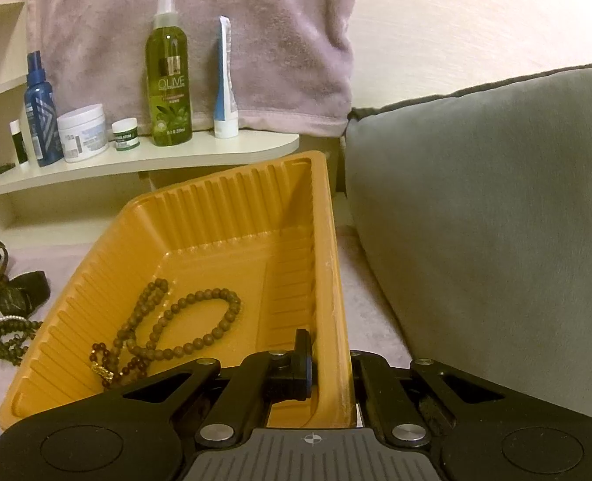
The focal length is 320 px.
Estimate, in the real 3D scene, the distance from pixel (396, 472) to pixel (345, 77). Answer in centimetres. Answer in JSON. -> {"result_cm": 38.0}
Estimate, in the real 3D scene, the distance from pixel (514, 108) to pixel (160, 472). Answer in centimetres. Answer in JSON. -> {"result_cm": 24.8}
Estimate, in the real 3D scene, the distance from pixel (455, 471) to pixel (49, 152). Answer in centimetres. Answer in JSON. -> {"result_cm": 46.1}
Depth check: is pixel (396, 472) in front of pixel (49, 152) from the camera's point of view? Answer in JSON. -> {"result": true}
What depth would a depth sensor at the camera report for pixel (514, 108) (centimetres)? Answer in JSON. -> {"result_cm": 17.1}
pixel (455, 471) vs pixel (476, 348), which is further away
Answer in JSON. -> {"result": "pixel (476, 348)"}
